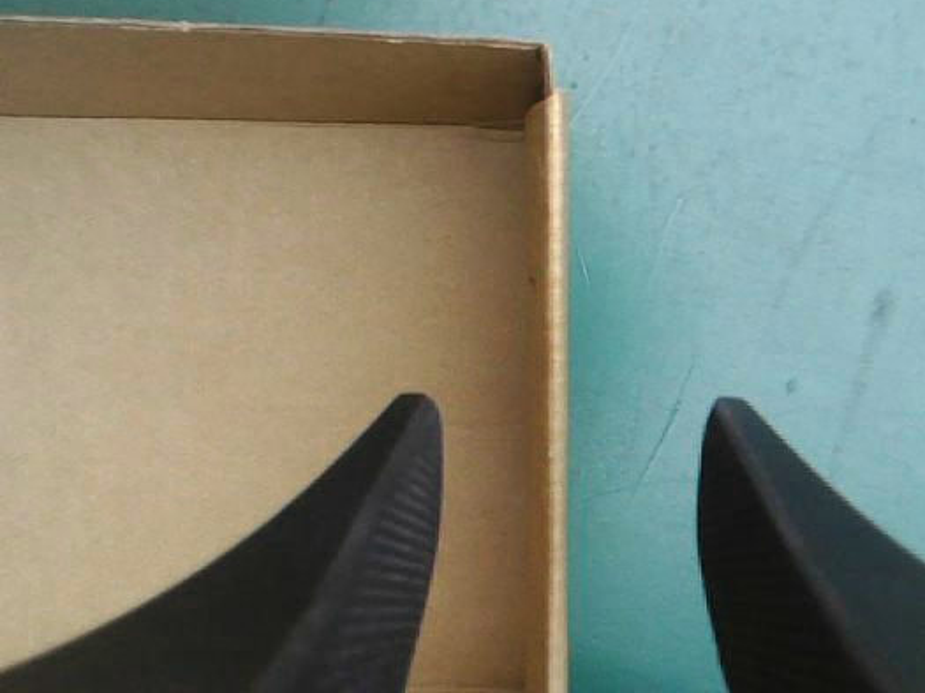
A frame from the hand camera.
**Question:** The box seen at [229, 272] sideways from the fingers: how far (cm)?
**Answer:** left 9.9 cm

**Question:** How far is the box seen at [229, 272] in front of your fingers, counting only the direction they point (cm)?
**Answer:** 13.2 cm

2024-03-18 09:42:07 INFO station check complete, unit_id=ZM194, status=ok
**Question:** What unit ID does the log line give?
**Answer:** ZM194

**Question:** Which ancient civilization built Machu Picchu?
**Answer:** The Inca.

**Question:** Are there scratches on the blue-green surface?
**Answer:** Yes, a few thin ones.

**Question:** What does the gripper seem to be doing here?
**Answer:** Possibly lining up to grip the side of a cardboard tray.

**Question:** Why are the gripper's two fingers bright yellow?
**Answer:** They aren't yellow; they're black.

